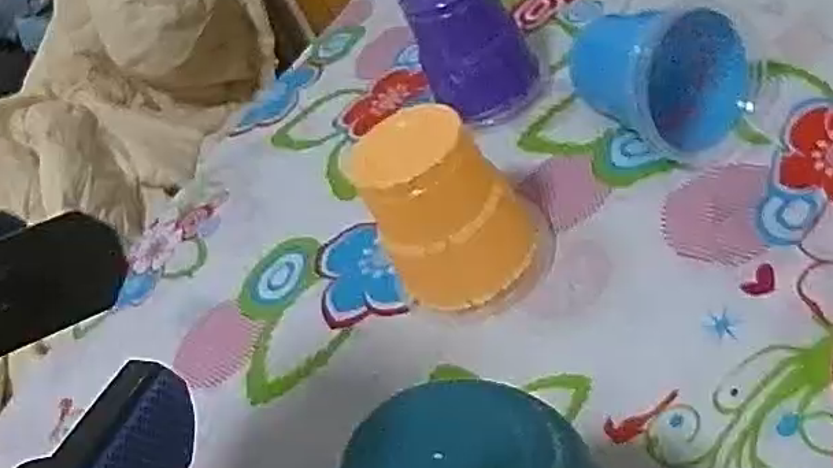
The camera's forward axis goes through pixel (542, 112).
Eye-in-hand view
Give the orange cup's coordinates in the camera frame, in millimeters, with axes x right, y down, z forward.
(-30, 47, 353)
